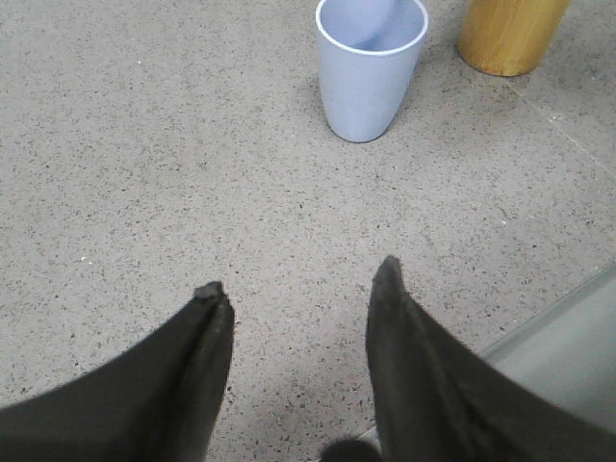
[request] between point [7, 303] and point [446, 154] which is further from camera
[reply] Point [446, 154]
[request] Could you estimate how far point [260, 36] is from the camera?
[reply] Roughly 48.3 centimetres
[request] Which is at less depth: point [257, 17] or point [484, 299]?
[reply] Point [484, 299]
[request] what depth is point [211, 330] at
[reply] Roughly 9.9 centimetres
